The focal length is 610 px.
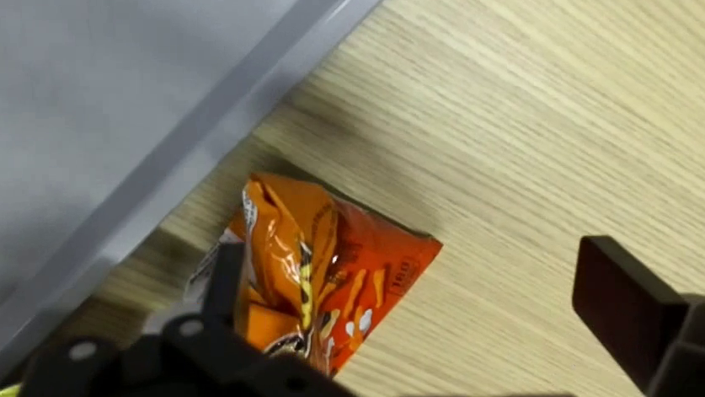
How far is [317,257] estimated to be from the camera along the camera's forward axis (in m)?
0.218

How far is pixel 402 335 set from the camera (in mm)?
312

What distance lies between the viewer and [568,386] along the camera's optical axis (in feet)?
1.145

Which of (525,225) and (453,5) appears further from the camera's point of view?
(525,225)

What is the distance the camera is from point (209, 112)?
0.235 metres

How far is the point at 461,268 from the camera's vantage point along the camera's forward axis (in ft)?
0.992

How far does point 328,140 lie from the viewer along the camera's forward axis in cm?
26.2

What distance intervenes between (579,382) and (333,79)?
22.1 centimetres

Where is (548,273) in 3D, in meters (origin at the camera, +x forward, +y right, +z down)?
(0.314, 0.096, 0.037)

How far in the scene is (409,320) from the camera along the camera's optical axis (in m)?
0.309

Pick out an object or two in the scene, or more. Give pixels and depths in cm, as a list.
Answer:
- table (552,109): 27.7 cm
- tray (207,127): 23.3 cm

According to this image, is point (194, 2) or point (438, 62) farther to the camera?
point (438, 62)

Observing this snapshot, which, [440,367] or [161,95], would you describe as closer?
[161,95]

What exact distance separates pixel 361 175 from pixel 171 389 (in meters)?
0.178

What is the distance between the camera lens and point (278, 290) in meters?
0.223

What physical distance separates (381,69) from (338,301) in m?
0.095

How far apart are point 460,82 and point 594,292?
129 mm

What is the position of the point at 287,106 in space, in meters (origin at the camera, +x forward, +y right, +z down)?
(0.252, -0.027, -0.038)
